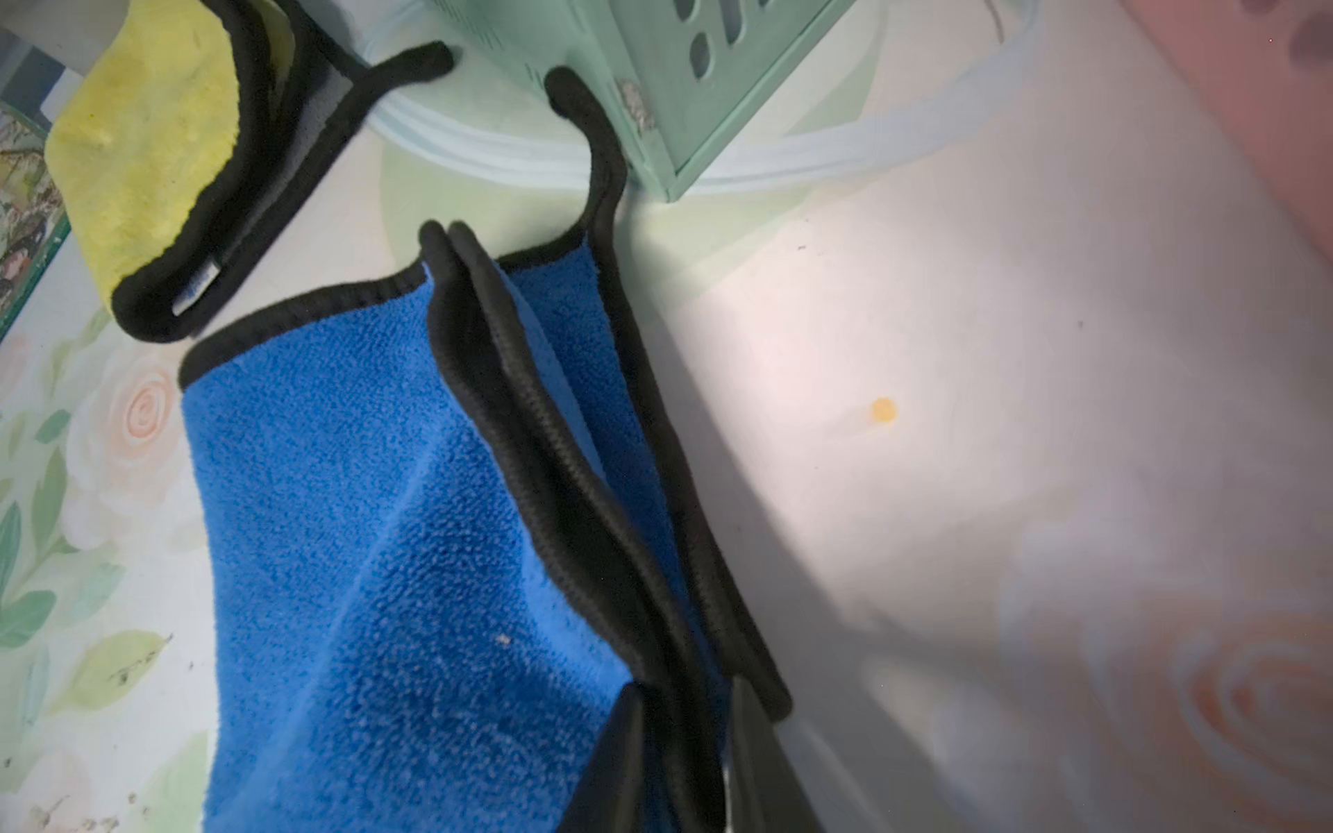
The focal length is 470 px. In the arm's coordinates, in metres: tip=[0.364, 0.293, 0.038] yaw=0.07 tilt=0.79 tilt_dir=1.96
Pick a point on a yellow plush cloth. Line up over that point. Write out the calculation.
Yellow plush cloth: at (141, 143)
Spot straight below the gripper: (676, 698)
Error right in the image: about -0.273 m
Error up in the image: about 0.209 m
Image right, in the arm's axes = (cos(yaw), sin(yaw)) = (cos(0.07), sin(0.07)) = (0.998, 0.070)
Image up, in the arm's axes = (-sin(yaw), cos(yaw)) = (-0.070, 0.998)
Move = error right * image right + error up * image up = -0.273 * (0.998, 0.070) + 0.209 * (-0.070, 0.998) = (-0.287, 0.189) m
Goal = tip + move = (0.364, 0.293) + (-0.287, 0.189) = (0.077, 0.482) m
Distance to move = sqrt((-0.287)^2 + 0.189^2) = 0.344 m
Lined up to begin with (within 0.02 m)? 0.344 >= 0.02, so no
